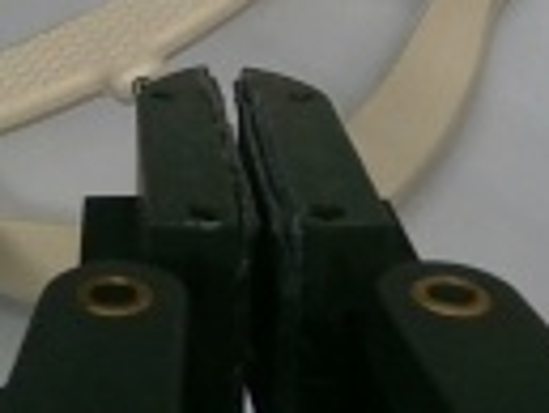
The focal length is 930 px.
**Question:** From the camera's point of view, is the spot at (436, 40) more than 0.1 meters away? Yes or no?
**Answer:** yes

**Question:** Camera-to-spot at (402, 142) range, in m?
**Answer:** 0.192 meters

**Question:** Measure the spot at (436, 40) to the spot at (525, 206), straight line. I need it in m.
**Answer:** 0.039 meters

